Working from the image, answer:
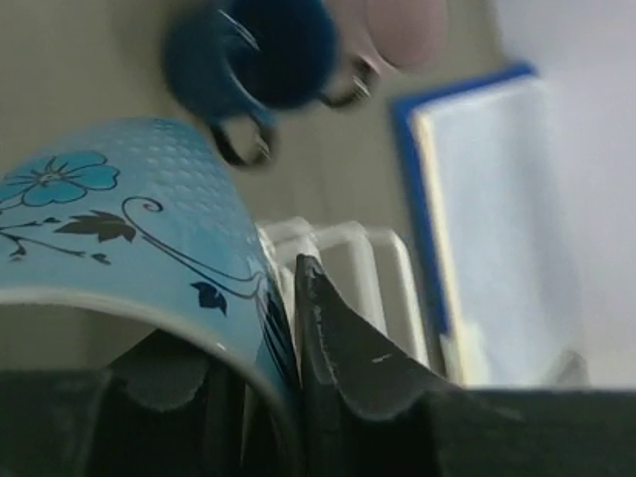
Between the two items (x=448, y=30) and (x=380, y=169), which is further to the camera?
(x=448, y=30)

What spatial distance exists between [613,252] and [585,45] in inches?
8.95

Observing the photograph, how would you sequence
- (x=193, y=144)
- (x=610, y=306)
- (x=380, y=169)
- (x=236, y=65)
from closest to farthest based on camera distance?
(x=193, y=144), (x=236, y=65), (x=380, y=169), (x=610, y=306)

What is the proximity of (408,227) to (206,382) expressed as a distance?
0.49 metres

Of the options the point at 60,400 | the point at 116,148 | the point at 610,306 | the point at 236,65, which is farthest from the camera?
the point at 610,306

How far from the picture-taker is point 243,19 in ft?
1.27

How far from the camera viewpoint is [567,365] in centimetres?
72.5

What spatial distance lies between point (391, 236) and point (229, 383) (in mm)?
458

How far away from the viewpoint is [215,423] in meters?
0.07

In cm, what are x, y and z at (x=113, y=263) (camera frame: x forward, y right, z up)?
(8.9, -3.1, -0.4)

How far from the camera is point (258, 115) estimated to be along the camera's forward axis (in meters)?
0.36

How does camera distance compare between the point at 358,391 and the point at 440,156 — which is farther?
the point at 440,156

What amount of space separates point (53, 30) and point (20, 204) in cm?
29.1

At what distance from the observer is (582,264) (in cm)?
72.3

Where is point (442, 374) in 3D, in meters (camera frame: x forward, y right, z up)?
(0.601, 0.118, -0.129)

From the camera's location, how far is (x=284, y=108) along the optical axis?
36.6 centimetres

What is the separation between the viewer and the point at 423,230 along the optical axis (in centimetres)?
56.4

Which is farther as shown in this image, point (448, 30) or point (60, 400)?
point (448, 30)

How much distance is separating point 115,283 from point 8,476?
0.183ft

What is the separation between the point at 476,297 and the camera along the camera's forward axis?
60.7cm

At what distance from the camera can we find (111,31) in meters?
0.37

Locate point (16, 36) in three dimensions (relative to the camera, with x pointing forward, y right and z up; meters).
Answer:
(0.329, -0.176, 0.118)

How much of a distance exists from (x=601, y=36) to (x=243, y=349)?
2.109 ft
